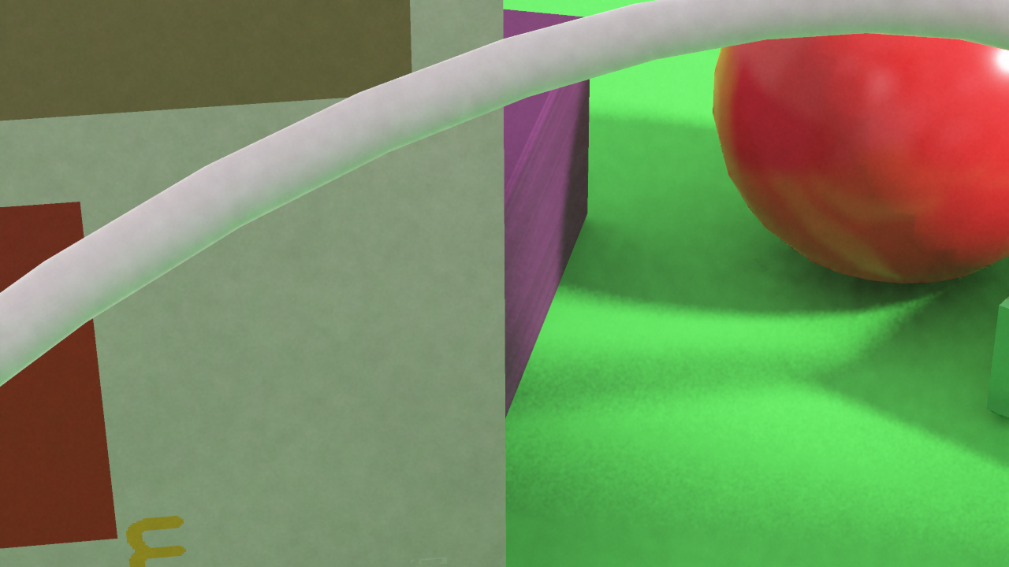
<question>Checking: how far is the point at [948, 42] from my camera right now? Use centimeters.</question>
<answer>48.1</answer>
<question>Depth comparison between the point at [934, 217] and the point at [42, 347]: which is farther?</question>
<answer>point at [934, 217]</answer>
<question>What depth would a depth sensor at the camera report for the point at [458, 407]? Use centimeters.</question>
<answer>39.3</answer>
